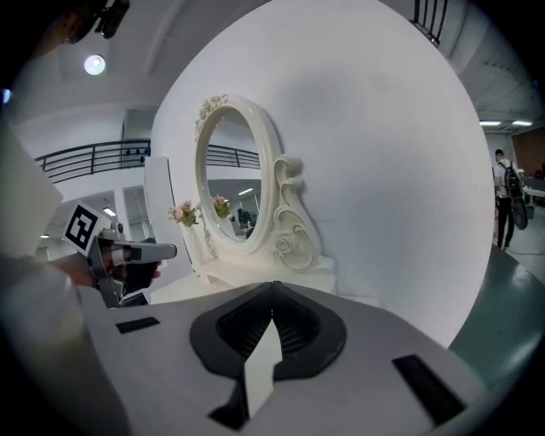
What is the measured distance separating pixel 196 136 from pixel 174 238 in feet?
3.465

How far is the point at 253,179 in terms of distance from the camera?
0.441m

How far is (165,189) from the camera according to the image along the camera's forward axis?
108.9cm

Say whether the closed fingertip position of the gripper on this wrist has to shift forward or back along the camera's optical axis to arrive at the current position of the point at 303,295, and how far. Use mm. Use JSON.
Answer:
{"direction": "back", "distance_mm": 24}

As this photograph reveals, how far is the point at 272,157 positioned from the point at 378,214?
29.2 cm

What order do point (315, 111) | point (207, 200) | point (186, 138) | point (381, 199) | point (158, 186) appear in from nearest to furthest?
point (381, 199)
point (315, 111)
point (207, 200)
point (186, 138)
point (158, 186)

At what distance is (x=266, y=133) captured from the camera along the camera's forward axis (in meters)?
0.313

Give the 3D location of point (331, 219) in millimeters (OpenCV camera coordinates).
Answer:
(148, -1, 313)

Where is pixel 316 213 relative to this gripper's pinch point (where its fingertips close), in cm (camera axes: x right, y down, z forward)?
(12.1, -7.0, 22.7)

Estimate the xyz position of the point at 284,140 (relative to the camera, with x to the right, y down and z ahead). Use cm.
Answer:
(3.3, -23.0, 33.6)

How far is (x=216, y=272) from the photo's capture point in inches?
19.70

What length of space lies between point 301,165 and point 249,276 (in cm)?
39.1

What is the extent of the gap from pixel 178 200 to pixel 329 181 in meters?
1.280

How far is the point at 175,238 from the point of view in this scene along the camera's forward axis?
1135mm

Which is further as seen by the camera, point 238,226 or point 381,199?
point 238,226

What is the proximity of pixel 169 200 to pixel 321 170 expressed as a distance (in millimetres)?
1450

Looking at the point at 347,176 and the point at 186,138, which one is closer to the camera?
the point at 347,176

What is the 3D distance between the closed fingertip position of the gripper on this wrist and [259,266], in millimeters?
389

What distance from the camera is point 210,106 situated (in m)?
0.406

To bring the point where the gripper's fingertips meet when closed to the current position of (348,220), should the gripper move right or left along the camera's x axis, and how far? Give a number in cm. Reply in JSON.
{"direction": "right", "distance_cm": 18.9}

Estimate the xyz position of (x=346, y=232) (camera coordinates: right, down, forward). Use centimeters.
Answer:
(18.1, 3.3, 29.7)

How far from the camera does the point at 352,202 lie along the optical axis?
0.275m

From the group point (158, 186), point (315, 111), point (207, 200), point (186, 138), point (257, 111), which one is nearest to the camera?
point (315, 111)

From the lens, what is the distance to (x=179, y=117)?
30.80 inches

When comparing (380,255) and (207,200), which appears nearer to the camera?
(380,255)

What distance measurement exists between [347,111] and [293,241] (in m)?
0.356

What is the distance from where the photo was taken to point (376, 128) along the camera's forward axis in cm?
20.0
